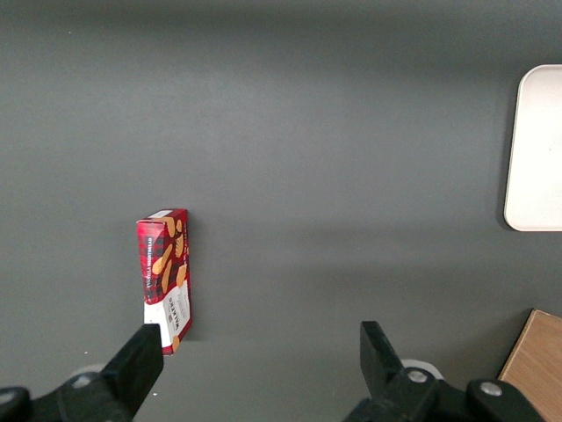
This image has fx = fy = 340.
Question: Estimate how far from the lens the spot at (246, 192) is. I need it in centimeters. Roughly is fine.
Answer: 54 cm.

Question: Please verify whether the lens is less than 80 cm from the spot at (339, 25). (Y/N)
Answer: Y.

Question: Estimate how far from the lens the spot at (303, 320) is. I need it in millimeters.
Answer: 574 mm.

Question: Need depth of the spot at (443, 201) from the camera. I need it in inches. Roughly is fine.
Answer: 21 in.

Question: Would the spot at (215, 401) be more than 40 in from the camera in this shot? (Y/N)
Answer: N.

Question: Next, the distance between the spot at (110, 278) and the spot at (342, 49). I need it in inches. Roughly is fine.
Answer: 20 in.

